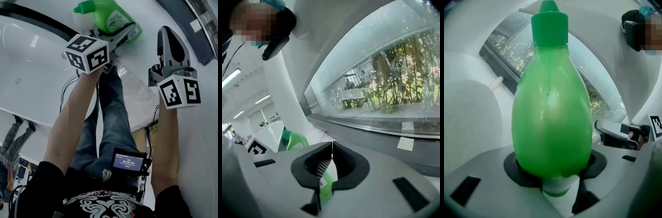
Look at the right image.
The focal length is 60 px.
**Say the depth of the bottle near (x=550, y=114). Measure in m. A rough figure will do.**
0.05 metres

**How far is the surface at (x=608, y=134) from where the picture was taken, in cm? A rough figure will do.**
10 centimetres

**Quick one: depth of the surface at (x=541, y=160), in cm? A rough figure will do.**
5 centimetres

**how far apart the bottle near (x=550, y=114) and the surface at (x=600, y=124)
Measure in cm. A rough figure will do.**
13 centimetres

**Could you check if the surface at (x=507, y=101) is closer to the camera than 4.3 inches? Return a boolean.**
false

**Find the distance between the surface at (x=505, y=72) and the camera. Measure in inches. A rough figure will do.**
9 inches

